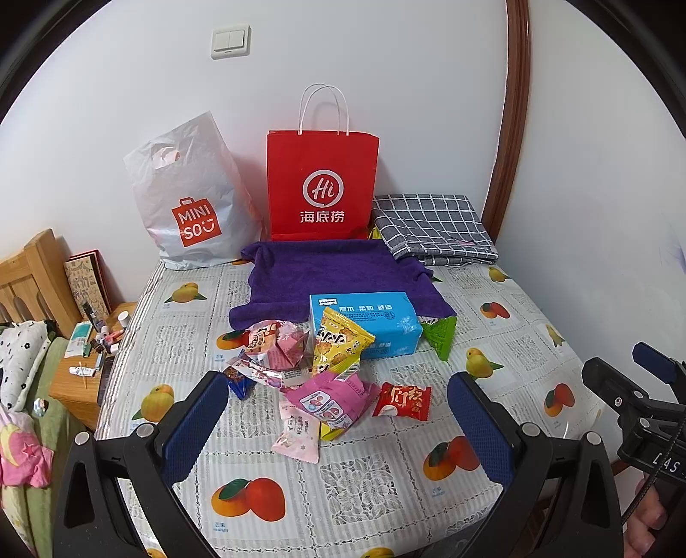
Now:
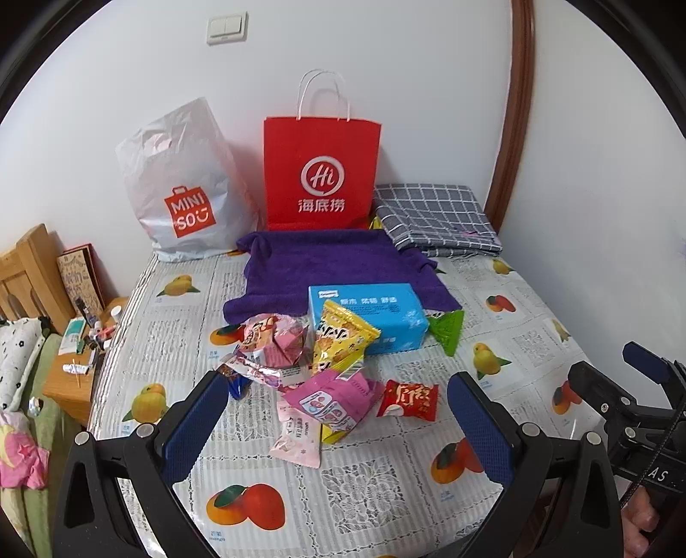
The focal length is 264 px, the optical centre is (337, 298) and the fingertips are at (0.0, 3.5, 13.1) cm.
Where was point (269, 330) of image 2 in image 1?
[272, 335]
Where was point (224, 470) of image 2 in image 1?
[228, 464]
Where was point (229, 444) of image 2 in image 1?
[234, 440]
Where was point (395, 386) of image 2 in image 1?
[390, 388]
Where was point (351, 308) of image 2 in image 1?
[348, 315]
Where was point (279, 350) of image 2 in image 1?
[282, 353]
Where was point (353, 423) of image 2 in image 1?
[349, 421]
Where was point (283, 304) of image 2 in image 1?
[285, 311]
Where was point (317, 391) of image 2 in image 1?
[316, 391]
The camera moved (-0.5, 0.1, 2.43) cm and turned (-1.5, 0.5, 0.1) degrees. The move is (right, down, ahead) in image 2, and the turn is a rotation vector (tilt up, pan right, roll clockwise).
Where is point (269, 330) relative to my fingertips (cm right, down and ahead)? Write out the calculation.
In image 1: (272, 335)
Lens distortion: small
Corrected for the turn = (272, 335) rotated by (1.5, -0.5, -0.1) degrees = (270, 328)
Shift in y = 328 - 330 = -2 px, too small to triangulate
Depth by eye ~ 27.8 cm
Right of the camera ~ -7.4 cm
Down from the camera ~ 3.5 cm
From the fingertips = (right, down, depth) - fingertips = (-7.4, 3.5, 27.8) - (0.0, 3.5, 13.1) = (-7.4, 0.0, 14.7) cm
Between the fingers? no
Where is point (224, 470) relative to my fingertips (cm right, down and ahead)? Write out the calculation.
In image 1: (228, 464)
Lens distortion: too large to triangulate
Depth by eye ~ 21.7 cm
Right of the camera ~ -12.1 cm
Down from the camera ~ 18.2 cm
From the fingertips = (right, down, depth) - fingertips = (-12.1, 18.2, 21.7) - (0.0, 3.5, 13.1) = (-12.1, 14.7, 8.6) cm
Between the fingers? no
